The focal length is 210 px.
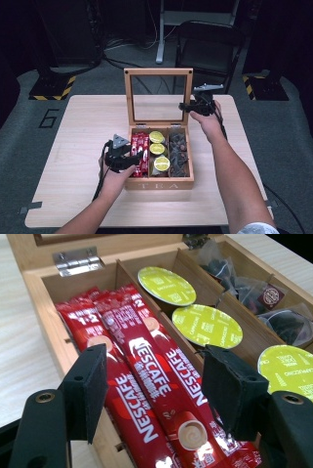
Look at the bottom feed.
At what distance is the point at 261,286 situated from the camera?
213mm

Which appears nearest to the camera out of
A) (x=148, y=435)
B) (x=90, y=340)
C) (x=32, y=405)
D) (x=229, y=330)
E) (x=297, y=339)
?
(x=32, y=405)

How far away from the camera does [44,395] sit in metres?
0.065

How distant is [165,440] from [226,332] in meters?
0.089

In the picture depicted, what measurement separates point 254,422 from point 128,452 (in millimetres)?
61

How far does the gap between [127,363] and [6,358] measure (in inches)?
5.50

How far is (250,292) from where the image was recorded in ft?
0.696

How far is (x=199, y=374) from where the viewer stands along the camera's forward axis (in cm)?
13.8

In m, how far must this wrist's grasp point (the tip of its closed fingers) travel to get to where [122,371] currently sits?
0.022

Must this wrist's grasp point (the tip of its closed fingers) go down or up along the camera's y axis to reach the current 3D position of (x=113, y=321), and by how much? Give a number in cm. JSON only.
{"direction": "up", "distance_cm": 2.7}

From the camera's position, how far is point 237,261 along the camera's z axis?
245 mm

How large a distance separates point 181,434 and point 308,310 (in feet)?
0.582

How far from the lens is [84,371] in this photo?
74 mm

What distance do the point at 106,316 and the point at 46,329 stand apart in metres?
0.039

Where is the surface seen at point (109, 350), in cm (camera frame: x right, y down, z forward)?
(-2.9, 0.0, 13.0)

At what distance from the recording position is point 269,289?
21.2 centimetres

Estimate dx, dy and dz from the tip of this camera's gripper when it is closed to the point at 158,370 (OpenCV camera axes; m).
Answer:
(0.002, 0.003, 0.009)

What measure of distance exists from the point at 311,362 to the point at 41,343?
0.226m

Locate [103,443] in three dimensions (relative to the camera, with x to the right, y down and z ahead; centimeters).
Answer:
(-2.5, 4.3, 9.7)

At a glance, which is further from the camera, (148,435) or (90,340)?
(90,340)

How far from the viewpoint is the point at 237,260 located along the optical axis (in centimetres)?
24.4

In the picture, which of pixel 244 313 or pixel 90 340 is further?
pixel 244 313

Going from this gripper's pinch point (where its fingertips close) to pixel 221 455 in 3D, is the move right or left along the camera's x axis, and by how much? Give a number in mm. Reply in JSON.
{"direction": "right", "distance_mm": 33}

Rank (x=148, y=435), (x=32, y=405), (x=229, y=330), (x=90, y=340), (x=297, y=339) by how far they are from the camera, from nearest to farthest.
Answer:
(x=32, y=405) < (x=148, y=435) < (x=90, y=340) < (x=229, y=330) < (x=297, y=339)

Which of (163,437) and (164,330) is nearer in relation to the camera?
(163,437)

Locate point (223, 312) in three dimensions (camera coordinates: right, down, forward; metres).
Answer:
(0.059, -0.035, 0.196)

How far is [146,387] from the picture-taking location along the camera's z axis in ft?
0.390
